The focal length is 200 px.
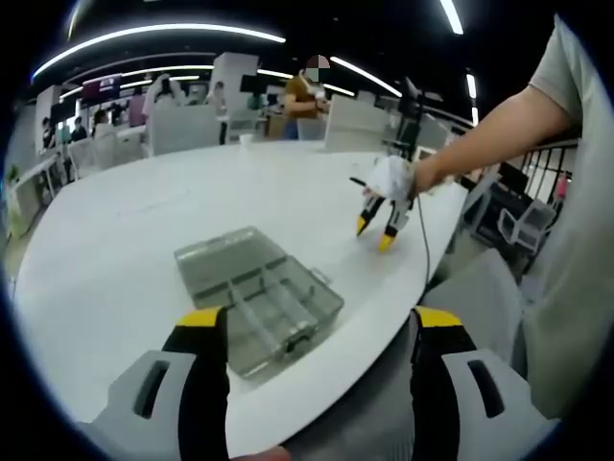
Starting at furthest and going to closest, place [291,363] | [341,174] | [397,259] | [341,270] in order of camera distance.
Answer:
1. [341,174]
2. [397,259]
3. [341,270]
4. [291,363]

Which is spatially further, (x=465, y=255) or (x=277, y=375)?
(x=465, y=255)

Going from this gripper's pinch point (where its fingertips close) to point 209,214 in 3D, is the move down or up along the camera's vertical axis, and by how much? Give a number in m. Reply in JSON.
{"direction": "up", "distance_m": 0.071}

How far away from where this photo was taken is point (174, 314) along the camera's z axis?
0.715 feet

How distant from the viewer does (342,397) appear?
0.179m

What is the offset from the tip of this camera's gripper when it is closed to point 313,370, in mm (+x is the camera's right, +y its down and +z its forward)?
(-1, 129, 79)

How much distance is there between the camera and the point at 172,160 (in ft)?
2.449

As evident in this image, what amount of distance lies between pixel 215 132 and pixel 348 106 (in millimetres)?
898

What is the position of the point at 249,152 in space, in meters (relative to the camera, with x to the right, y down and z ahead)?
(-0.340, -0.366, 0.972)

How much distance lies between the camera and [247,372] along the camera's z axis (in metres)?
0.156

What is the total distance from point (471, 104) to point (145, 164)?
614.9 centimetres

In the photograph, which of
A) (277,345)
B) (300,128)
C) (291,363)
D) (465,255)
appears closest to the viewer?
(277,345)

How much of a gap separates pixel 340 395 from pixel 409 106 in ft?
7.411

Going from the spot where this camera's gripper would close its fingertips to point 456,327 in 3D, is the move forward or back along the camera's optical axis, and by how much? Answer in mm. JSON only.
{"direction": "back", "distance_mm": 46}

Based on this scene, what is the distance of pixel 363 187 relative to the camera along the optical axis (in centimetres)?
77.0

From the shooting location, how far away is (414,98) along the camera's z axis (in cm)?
167.4

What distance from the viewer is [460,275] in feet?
0.925

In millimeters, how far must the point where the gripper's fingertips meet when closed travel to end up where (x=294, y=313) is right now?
153

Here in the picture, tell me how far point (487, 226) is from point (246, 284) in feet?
10.807

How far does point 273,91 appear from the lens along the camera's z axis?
4288mm

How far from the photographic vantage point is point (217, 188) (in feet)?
1.849

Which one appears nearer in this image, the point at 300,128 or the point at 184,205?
the point at 184,205

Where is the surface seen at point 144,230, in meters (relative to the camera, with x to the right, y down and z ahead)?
(-0.389, 0.017, 0.341)

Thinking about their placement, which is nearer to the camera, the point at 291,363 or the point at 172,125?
the point at 291,363

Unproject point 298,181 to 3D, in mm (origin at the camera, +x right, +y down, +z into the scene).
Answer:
(-60, -150, 713)

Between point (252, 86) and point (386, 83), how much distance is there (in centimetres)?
333.0
